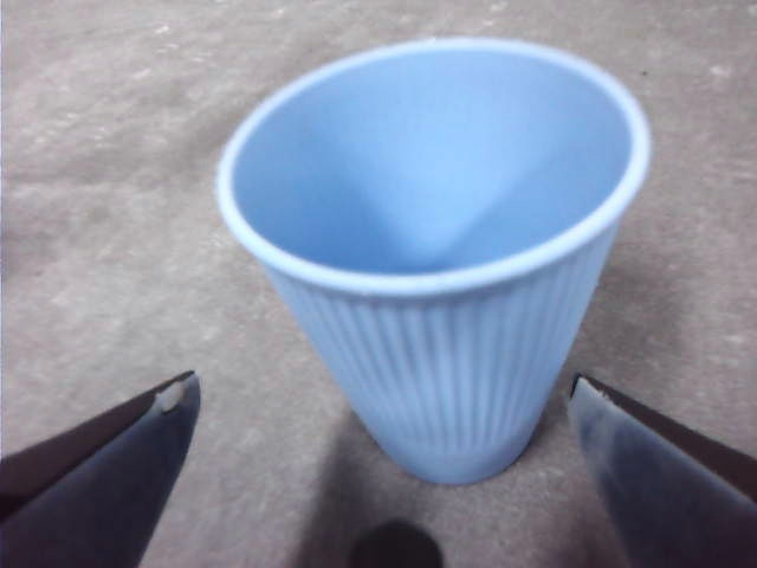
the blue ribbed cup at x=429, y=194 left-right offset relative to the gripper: right by 0.5 inches
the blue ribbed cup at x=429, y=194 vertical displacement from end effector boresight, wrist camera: up by 1.6 inches
